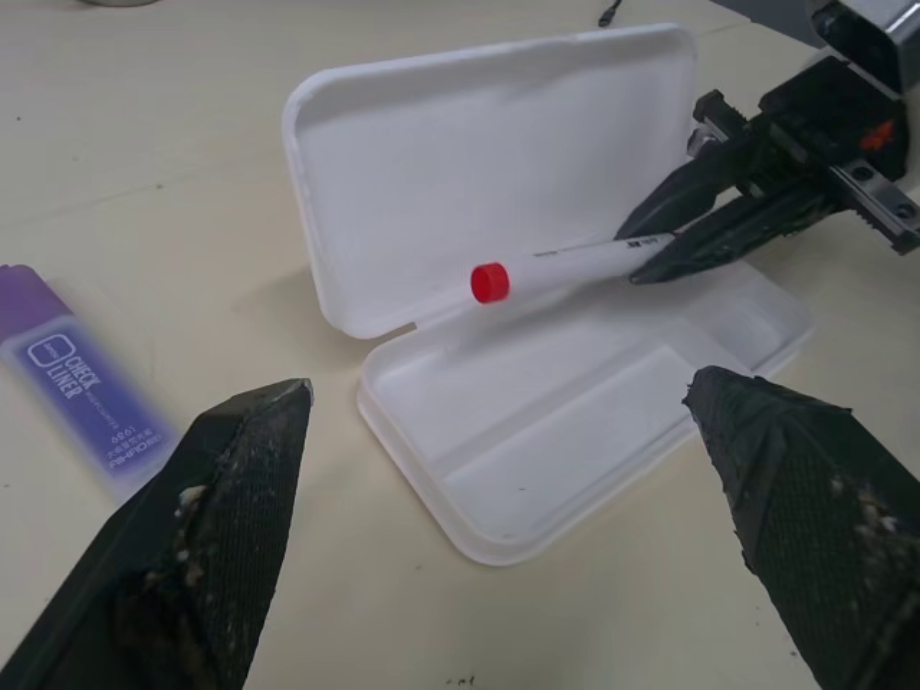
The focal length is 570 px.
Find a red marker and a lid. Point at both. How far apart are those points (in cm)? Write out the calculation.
Red marker: pixel (608, 259), depth ≈ 21.5 cm
Lid: pixel (442, 164), depth ≈ 20.8 cm
Offset across the image ≈ 7.1 cm
Depth offset = 21.5 − 20.8 = 0.7 cm
Total distance = √(offset across the image² + depth offset²) = √(7.1² + 0.7²) = 7.1 cm
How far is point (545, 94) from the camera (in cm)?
22.2
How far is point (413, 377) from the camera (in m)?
0.224
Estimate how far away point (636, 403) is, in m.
0.231
